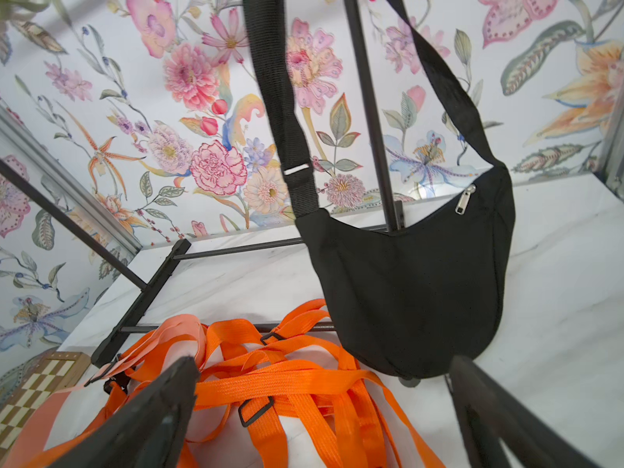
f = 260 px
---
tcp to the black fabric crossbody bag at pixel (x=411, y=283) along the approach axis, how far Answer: Roughly 202 millimetres ahead of the tips.
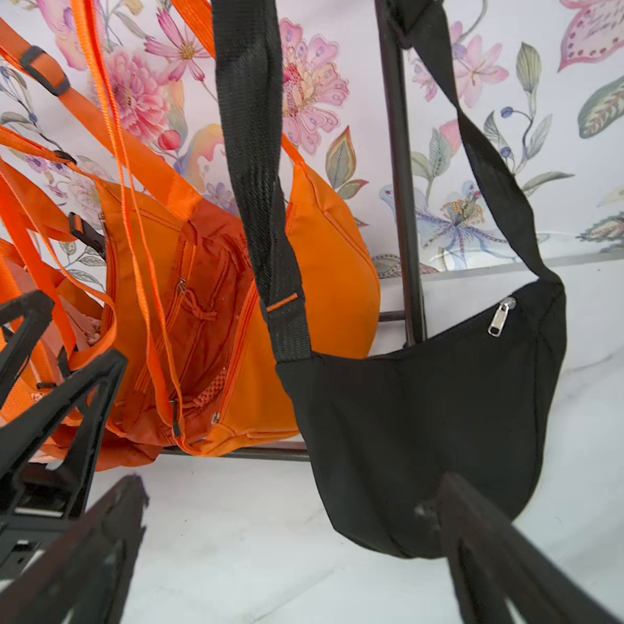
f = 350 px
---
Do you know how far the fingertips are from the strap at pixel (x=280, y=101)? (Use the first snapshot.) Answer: The strap at pixel (x=280, y=101) is 179 millimetres away.
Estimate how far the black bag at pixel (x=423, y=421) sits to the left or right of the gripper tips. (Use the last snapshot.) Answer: Best guess: 119 millimetres to the right.
